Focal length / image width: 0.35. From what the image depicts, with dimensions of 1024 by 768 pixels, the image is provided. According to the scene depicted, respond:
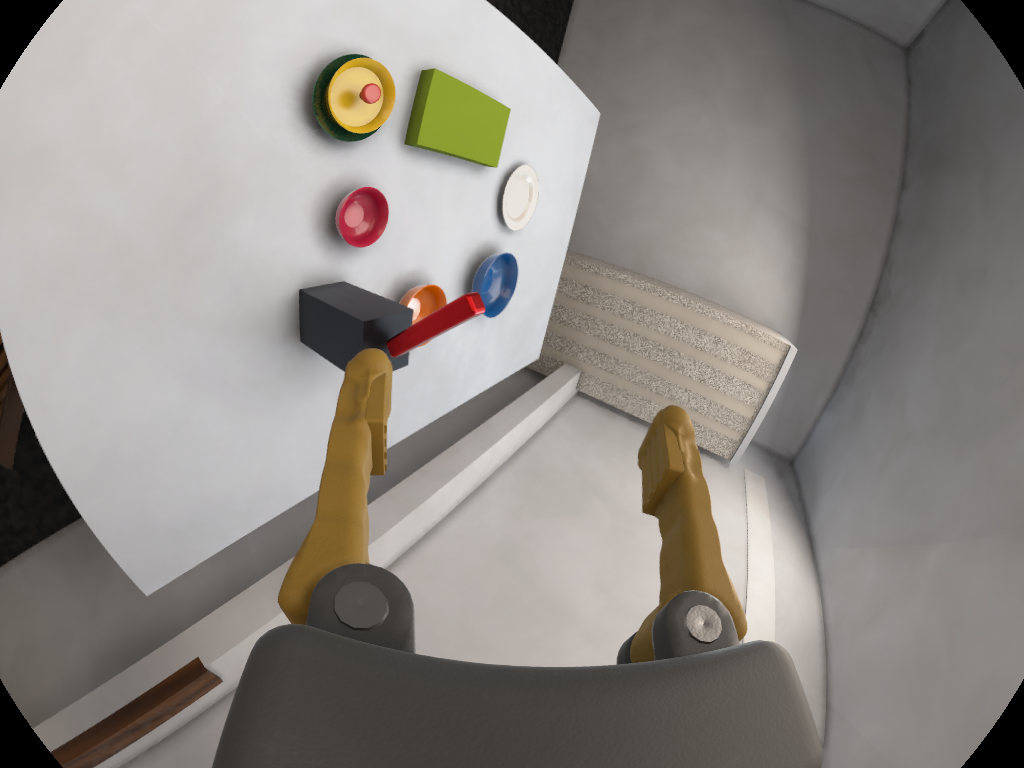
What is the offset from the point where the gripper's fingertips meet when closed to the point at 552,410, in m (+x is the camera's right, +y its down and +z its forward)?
(0.196, 0.122, 1.619)

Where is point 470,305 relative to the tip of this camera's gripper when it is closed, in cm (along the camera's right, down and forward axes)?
(-4.8, -9.2, 23.0)

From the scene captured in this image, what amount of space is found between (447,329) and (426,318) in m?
0.030

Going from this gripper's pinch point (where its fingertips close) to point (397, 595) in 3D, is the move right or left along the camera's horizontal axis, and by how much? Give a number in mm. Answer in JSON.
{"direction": "left", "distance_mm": 24}

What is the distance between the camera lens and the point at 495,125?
0.628 m

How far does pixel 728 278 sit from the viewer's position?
5.859 feet

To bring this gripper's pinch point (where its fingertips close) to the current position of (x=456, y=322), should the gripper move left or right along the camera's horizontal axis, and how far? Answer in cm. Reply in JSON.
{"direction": "left", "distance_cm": 6.6}

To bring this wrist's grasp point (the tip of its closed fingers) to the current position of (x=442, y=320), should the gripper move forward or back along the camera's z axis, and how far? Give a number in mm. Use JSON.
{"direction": "forward", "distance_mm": 254}

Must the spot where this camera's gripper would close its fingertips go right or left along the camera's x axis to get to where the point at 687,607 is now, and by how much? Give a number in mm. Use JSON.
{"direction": "right", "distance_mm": 31}

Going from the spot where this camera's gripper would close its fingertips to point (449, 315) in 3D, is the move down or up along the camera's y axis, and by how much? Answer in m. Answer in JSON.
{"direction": "up", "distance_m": 0.085}

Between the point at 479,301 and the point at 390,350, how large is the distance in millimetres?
153

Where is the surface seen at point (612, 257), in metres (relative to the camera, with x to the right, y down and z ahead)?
(0.641, -0.806, 2.113)

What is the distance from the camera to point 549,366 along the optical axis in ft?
6.747

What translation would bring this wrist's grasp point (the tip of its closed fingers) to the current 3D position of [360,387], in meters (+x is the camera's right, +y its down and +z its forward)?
(-0.053, -0.008, -0.030)

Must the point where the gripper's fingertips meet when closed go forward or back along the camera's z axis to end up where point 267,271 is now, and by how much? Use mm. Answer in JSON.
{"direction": "forward", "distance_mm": 279}

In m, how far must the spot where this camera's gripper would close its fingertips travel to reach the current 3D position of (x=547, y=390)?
1.541

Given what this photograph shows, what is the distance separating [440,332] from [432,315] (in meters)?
0.022

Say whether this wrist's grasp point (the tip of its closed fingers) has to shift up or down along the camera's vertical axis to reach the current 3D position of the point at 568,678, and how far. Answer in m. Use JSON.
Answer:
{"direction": "down", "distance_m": 0.028}

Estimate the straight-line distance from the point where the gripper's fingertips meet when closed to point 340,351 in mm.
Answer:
411

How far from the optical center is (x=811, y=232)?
1413 mm
